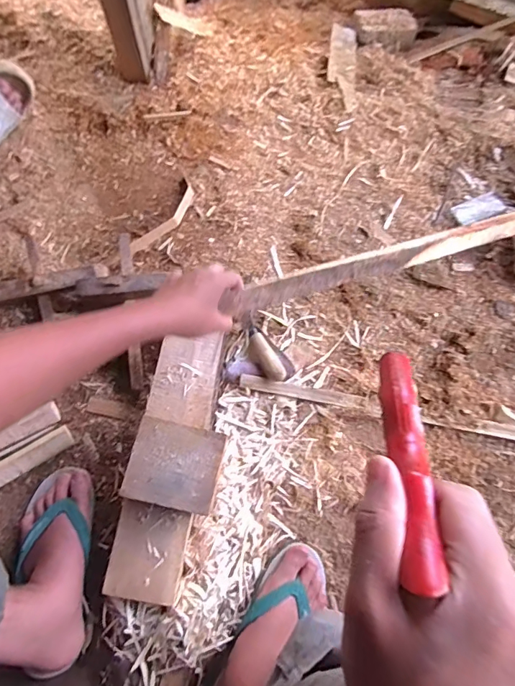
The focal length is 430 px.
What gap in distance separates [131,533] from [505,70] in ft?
3.652

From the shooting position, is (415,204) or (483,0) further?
(483,0)

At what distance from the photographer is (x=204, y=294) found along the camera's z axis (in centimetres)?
50.3

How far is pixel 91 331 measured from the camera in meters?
0.399

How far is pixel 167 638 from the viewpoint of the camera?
562 millimetres

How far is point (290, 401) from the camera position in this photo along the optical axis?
67.7cm

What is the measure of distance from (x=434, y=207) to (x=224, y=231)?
39.8 cm

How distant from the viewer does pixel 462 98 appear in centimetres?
91.3

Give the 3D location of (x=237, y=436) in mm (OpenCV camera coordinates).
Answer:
(-31, 142, 661)

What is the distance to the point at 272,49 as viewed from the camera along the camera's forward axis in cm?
89.0

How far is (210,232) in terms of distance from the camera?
783mm

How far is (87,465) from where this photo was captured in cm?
66.9

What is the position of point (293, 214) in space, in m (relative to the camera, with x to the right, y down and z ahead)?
(0.066, -0.238, 0.802)

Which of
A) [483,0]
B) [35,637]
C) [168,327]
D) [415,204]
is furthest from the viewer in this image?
[483,0]

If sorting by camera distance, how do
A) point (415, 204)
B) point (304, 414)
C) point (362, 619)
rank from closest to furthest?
point (362, 619), point (304, 414), point (415, 204)

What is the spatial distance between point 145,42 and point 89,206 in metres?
0.306

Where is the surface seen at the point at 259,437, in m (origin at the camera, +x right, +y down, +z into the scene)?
(0.003, 0.145, 0.663)

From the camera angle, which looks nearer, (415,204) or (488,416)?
(488,416)

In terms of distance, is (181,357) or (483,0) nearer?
(181,357)

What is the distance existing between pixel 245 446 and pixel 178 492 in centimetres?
13.9

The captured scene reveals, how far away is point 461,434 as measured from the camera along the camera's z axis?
2.240ft

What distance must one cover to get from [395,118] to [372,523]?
875mm

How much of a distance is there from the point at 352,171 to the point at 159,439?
23.90 inches
